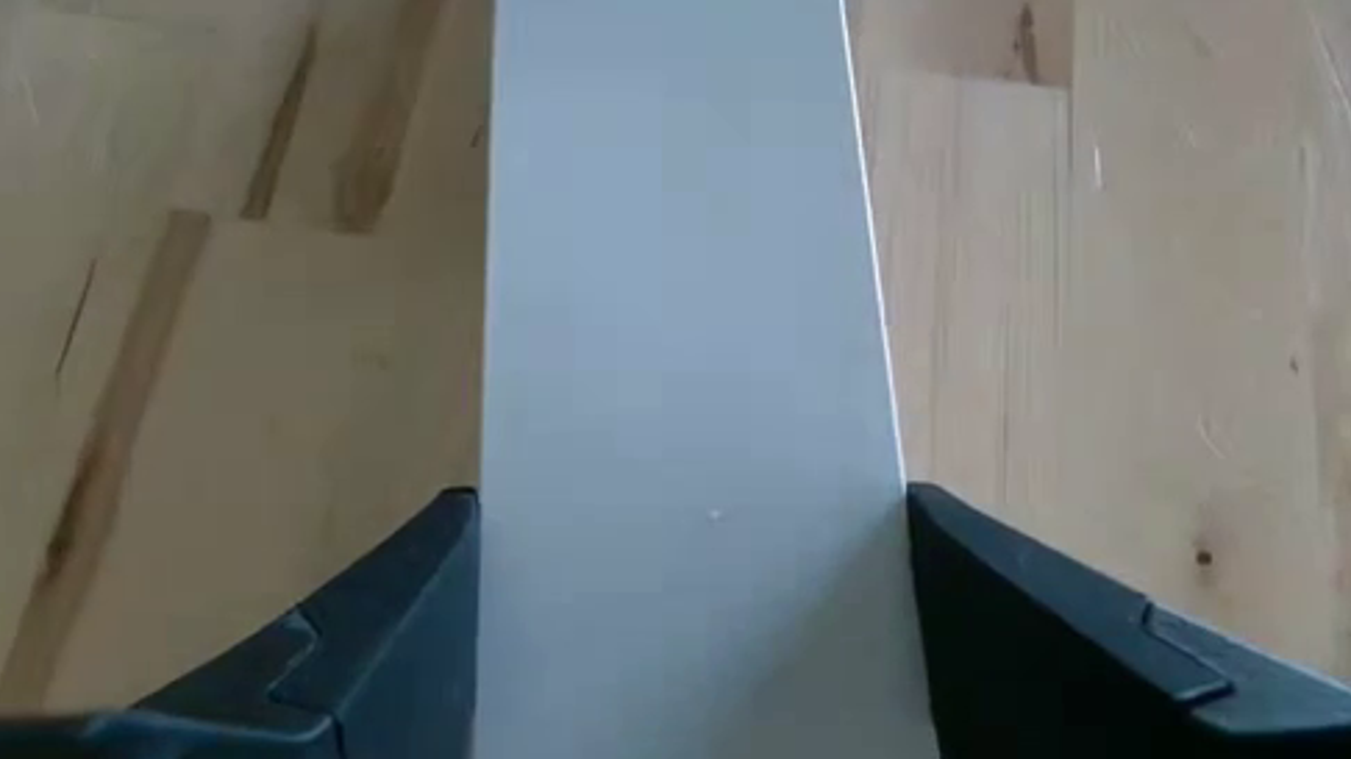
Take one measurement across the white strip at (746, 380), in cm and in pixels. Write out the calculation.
Actual span ≈ 4.4 cm
Opposite edges: (487, 380), (888, 380)
Span in pixels = 888 - 487 = 401 px
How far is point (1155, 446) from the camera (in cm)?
14.9
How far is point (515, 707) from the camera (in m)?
0.087
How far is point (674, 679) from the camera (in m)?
0.088
